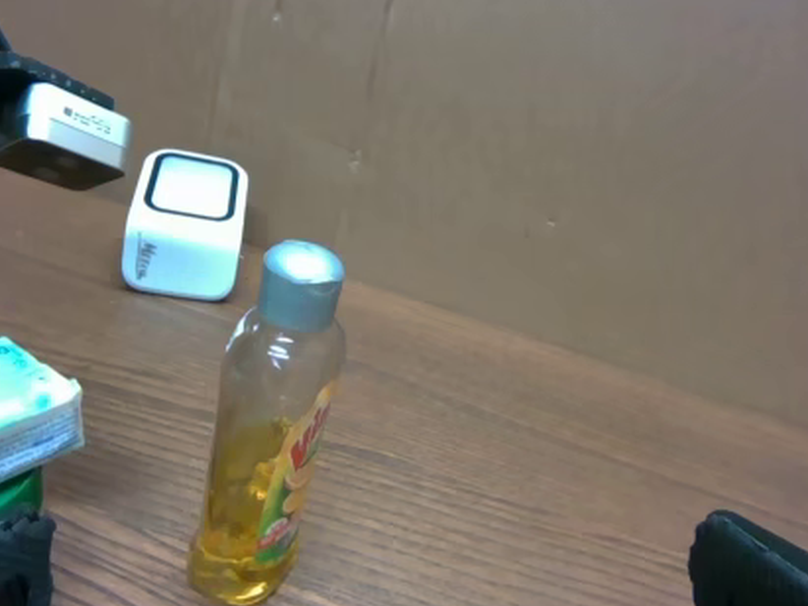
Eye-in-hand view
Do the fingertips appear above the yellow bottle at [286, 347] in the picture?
No.
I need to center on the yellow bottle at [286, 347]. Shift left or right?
Left.
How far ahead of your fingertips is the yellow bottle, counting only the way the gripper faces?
5.5 inches.
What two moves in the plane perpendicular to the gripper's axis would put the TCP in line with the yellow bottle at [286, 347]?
Left by 1.5 inches and down by 1.7 inches.
